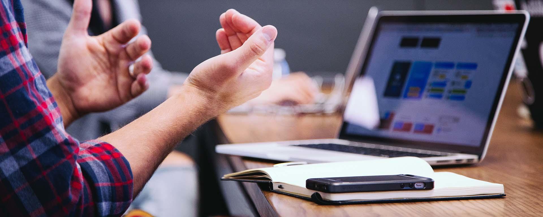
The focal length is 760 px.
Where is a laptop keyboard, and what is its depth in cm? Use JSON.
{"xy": [365, 150], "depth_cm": 92.9}
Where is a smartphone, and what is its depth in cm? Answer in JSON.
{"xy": [370, 184], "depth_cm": 66.9}
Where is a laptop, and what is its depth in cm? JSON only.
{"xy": [417, 89], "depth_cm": 98.8}
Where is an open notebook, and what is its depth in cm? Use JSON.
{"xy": [370, 167], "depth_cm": 72.3}
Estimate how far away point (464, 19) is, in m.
0.976
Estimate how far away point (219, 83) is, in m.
0.782
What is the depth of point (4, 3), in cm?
69.3
